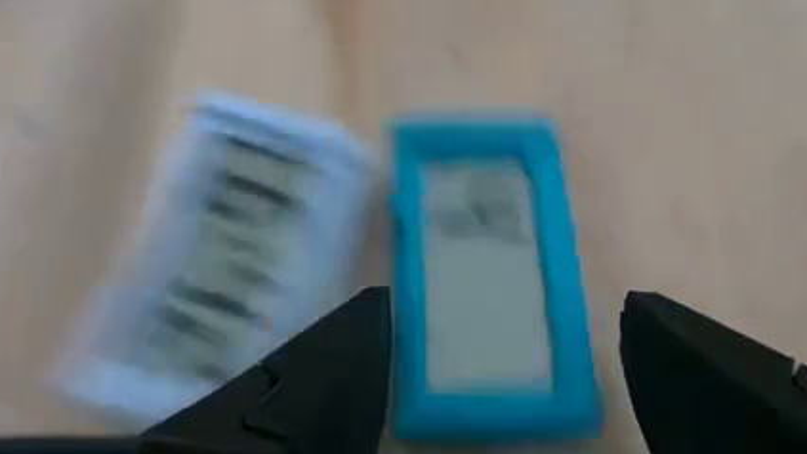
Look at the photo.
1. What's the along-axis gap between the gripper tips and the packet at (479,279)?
8 millimeters.
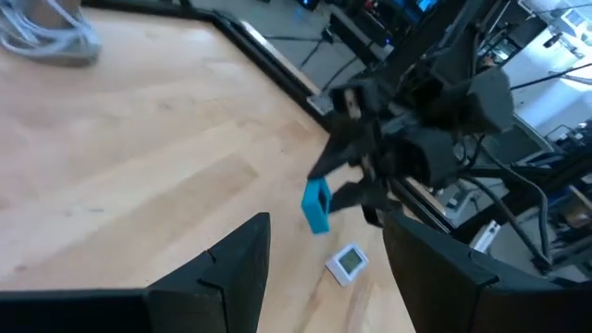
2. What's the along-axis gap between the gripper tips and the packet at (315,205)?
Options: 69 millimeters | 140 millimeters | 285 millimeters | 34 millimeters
140 millimeters
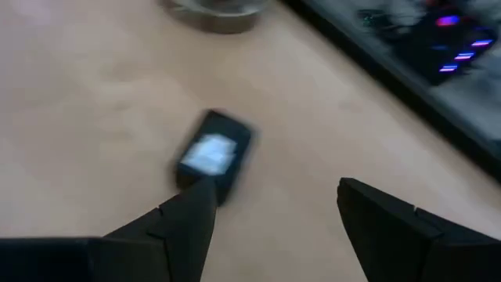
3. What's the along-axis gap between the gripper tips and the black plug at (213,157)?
19 millimeters.
